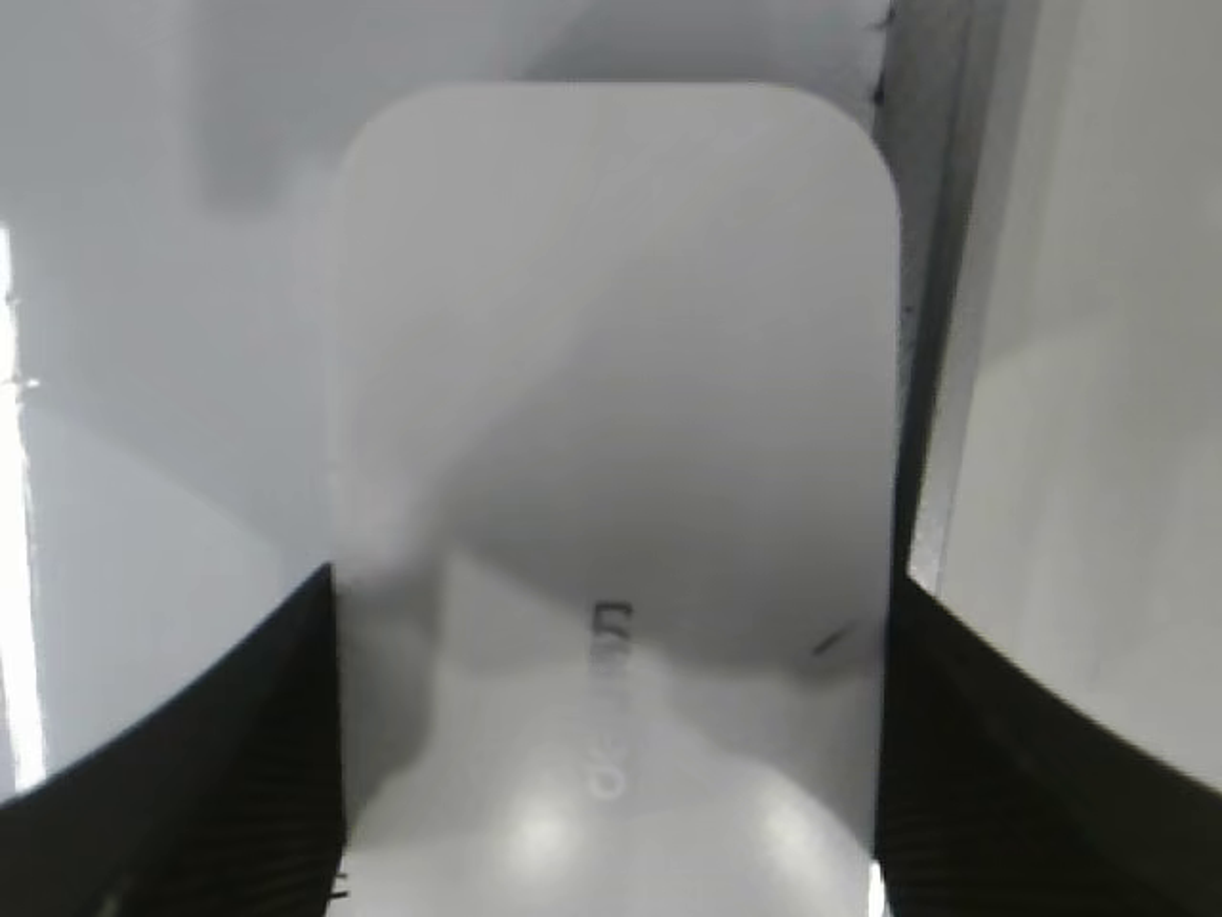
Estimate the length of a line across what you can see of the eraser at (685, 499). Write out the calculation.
Real size ≈ 5.8 cm
Endpoints: (335, 498), (891, 501)
Size in pixels = √((891 − 335)² + (501 − 498)²) = 556 px
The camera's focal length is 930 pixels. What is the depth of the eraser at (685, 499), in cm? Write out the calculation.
Distance from the camera = focal length × real size / size in pixels = 930 × 5.8 / 556 = 9.7 cm
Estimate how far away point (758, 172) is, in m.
0.093
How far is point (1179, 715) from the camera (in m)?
0.152
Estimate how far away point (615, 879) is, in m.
0.103
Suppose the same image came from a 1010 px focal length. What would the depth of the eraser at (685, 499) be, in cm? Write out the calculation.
Distance from the camera = focal length × real size / size in pixels = 1010 × 5.8 / 556 = 10.5 cm
